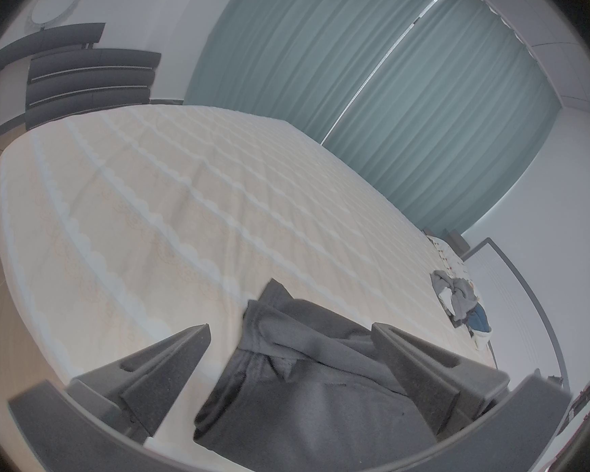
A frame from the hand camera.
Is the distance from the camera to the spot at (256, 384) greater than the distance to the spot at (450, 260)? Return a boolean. false
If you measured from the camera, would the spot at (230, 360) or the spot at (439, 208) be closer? spot at (230, 360)
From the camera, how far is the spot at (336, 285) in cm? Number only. 25.9
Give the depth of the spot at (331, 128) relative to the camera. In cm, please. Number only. 136.1
